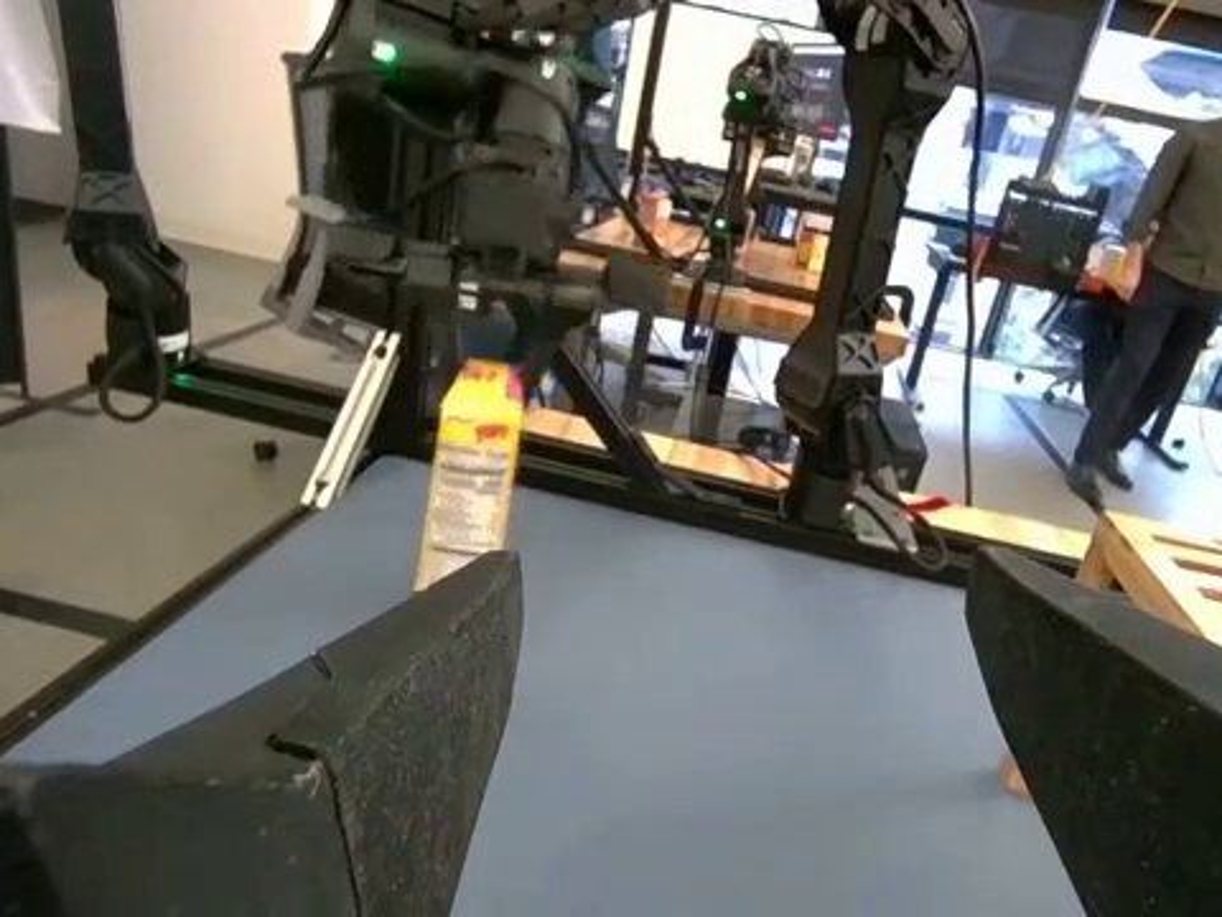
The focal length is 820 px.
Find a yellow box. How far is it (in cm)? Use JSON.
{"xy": [474, 472], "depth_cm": 44.4}
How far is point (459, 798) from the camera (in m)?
0.083
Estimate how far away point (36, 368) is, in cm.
271.0
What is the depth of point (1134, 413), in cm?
348.1
